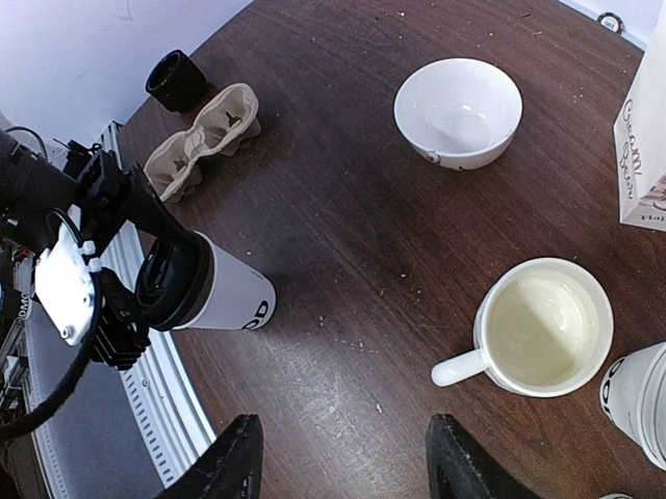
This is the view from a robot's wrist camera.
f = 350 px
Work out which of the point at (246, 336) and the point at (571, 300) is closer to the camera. The point at (571, 300).
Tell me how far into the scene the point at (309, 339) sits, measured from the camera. Approximately 341 millimetres.
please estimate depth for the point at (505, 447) Approximately 243 millimetres.
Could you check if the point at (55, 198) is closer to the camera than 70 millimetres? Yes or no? No.
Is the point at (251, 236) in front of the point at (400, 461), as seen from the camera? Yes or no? No.
